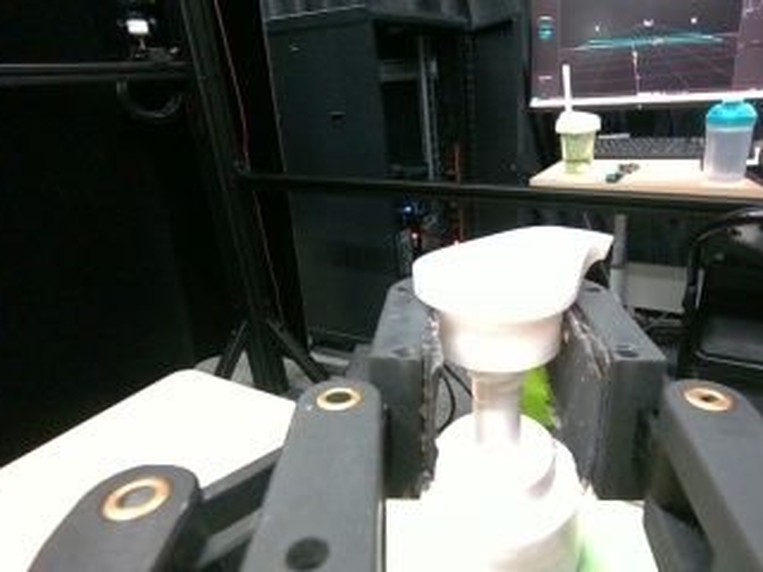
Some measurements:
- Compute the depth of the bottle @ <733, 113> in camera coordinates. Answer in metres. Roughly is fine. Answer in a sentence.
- Looking through the camera, the bottle @ <733, 113> is about 0.97 metres away.
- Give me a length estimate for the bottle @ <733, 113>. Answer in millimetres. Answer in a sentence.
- The maximum extent of the bottle @ <733, 113> is roughly 154 millimetres.
